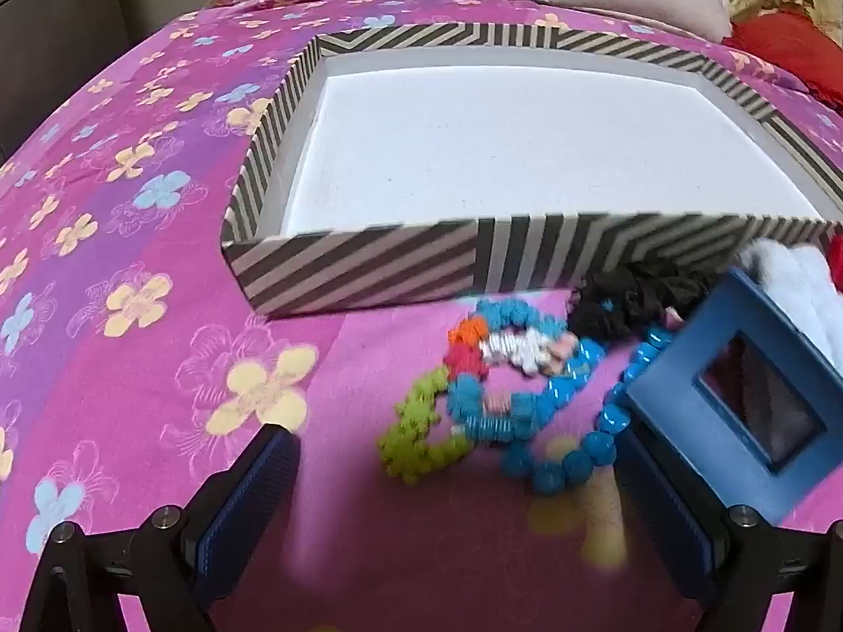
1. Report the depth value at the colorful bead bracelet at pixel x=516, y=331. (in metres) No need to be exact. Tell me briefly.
Around 0.13 m.
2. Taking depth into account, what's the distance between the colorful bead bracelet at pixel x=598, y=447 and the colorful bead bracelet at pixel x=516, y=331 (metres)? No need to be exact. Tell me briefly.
Around 0.05 m.
